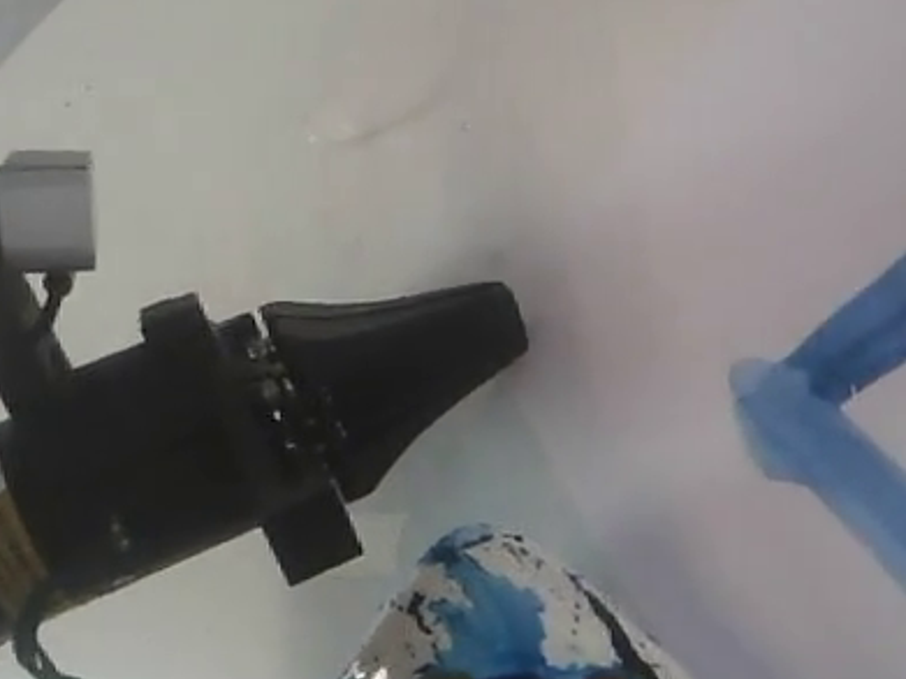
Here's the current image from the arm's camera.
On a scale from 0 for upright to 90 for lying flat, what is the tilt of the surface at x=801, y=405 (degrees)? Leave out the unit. 90
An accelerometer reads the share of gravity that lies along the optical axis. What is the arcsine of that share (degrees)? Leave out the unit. 41
